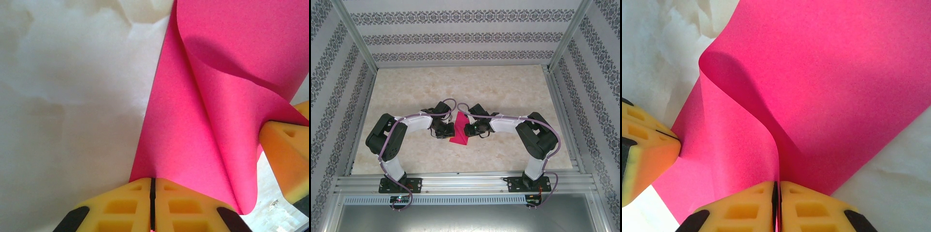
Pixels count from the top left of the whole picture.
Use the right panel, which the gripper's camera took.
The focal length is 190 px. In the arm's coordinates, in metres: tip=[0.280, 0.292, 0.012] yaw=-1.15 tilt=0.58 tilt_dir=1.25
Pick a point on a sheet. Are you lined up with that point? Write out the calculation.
Sheet: pixel (830, 87)
Going straight down, the gripper lands at: (779, 188)
Gap right in the image ≈ 0.024 m
Gap up in the image ≈ 0.049 m
Image right, in the arm's axes = (cos(yaw), sin(yaw)) = (cos(-1.15), sin(-1.15)) = (0.408, -0.913)
Image up, in the arm's axes = (-sin(yaw), cos(yaw)) = (0.913, 0.408)
Move = gap right * image right + gap up * image up = 0.024 * (0.408, -0.913) + 0.049 * (0.913, 0.408) = (0.055, -0.002) m
New position = tip + move = (0.280, 0.292) + (0.055, -0.002) = (0.335, 0.290) m
Length of the move = sqrt(0.055^2 + (-0.002)^2) = 0.055 m
Lined up (within 0.02 m)? 0.055 >= 0.02, so no
